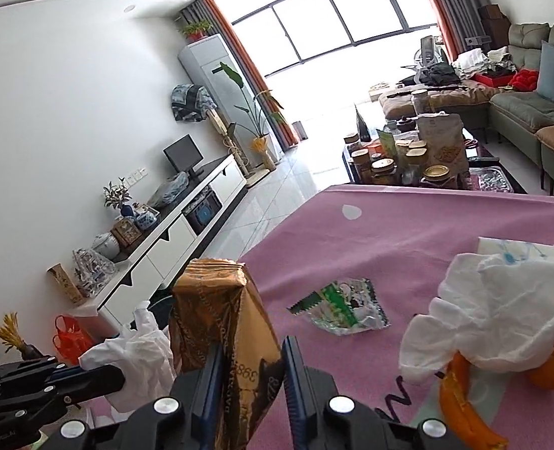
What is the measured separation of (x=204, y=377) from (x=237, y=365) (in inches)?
0.50

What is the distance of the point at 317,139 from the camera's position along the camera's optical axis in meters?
3.623

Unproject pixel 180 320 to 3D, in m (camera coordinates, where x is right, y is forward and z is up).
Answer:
(-0.041, 0.121, -0.039)

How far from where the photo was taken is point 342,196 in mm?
395

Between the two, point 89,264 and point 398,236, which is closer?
point 398,236

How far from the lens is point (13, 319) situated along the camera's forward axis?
1.057 metres

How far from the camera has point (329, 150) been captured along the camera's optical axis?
3.064 metres

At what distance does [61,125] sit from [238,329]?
7.572 ft

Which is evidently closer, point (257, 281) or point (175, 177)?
point (257, 281)

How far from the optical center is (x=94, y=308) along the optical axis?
138.8 cm

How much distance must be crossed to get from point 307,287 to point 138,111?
2.665 meters

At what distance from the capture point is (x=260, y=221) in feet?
7.474

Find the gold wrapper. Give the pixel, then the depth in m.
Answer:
(228,327), 0.116 m

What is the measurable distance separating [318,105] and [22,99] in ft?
12.770

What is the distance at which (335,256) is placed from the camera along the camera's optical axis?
0.295 metres

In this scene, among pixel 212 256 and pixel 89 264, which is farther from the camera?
pixel 212 256

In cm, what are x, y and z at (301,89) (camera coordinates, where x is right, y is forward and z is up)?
(40.5, 444.7, 210.2)

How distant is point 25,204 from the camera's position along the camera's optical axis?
140.3 centimetres
